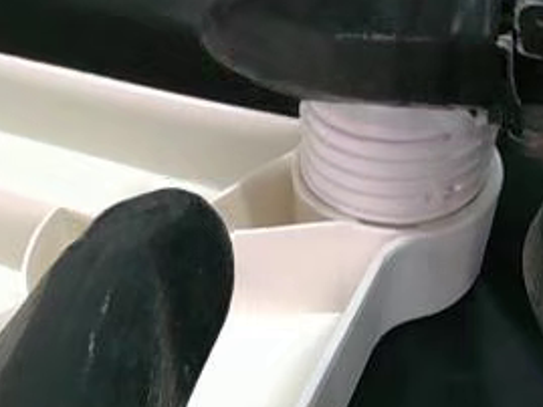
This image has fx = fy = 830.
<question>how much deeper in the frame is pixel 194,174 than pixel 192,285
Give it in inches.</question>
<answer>Subtracting the depth of pixel 192,285 from that of pixel 194,174 gives 6.4 inches.</answer>
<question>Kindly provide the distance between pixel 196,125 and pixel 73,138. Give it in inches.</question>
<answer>In the real scene, pixel 196,125 and pixel 73,138 are separated by 1.8 inches, point to point.</answer>
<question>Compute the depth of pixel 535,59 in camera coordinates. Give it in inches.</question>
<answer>Measured from the camera, pixel 535,59 is 5.5 inches away.</answer>
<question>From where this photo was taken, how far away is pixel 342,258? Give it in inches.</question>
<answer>Pixel 342,258 lies at roughly 7.9 inches from the camera.</answer>
